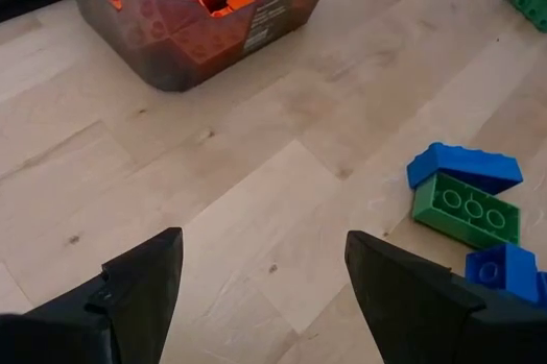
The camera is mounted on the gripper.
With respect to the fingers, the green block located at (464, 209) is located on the right.
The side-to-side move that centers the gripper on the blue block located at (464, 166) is 0.149m to the right.
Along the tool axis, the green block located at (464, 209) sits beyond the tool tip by 0.116m.
